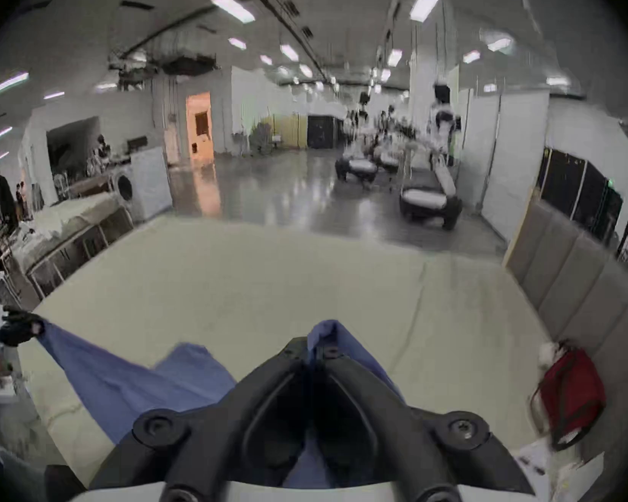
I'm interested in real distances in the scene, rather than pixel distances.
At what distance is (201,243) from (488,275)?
1242mm

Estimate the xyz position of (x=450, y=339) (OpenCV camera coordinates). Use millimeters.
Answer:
(368, 239, 476)

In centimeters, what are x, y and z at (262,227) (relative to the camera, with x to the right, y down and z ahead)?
(-24.2, -11.0, 99.7)

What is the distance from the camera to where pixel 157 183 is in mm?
2206

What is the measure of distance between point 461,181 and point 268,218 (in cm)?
321.0

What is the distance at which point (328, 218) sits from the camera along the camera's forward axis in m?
2.274

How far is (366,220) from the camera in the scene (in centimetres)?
226.1

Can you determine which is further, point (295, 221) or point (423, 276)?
point (295, 221)

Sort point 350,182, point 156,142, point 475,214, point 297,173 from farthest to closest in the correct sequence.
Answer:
point 156,142, point 297,173, point 350,182, point 475,214

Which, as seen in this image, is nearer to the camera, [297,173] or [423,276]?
[423,276]

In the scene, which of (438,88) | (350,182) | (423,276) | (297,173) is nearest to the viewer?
(423,276)

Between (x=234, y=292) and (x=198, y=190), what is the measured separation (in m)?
3.401

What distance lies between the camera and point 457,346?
0.453 m

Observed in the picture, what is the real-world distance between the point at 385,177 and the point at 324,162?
187.5 centimetres

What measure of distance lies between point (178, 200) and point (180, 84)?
592.4cm

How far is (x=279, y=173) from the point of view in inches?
164.33

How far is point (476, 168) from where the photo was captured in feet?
8.244

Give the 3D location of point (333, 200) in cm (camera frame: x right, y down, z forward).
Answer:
(26.1, -65.5, 276.0)

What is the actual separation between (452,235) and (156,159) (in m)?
3.618

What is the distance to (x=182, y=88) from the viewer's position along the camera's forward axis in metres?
5.090

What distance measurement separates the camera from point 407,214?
2.188 meters

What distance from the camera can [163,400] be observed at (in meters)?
0.305
